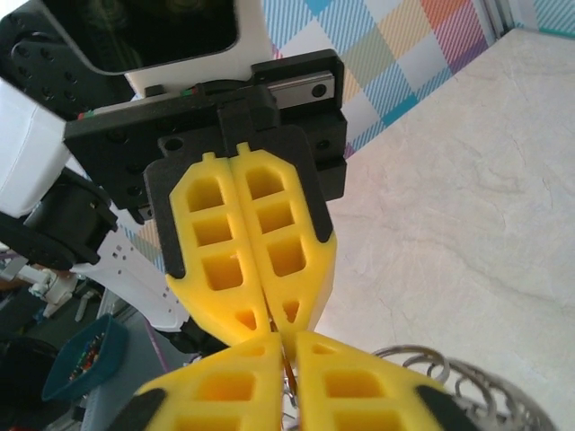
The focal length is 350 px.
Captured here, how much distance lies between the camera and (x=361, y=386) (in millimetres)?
71

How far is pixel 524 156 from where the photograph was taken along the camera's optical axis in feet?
1.620

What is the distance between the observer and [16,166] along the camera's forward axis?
11.15 inches

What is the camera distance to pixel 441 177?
0.566 metres

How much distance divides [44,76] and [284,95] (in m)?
0.151

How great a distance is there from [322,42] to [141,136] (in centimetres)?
64.7

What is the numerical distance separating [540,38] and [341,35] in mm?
344

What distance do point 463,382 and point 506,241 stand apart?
183 millimetres

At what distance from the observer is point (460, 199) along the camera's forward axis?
52.0 cm

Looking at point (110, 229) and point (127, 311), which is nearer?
point (110, 229)

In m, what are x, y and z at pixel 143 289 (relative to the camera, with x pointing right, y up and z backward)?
(-0.195, -0.102, -0.491)

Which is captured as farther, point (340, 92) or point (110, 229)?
point (110, 229)

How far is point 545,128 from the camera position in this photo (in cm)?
49.8

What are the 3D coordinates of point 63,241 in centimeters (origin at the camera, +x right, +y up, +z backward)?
(-23.3, -2.7, -37.2)

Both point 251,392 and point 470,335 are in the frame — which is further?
point 470,335

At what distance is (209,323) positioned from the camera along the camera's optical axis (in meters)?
0.101

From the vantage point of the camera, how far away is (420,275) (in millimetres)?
489

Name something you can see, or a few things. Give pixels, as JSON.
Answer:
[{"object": "keyring", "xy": [486, 391]}]
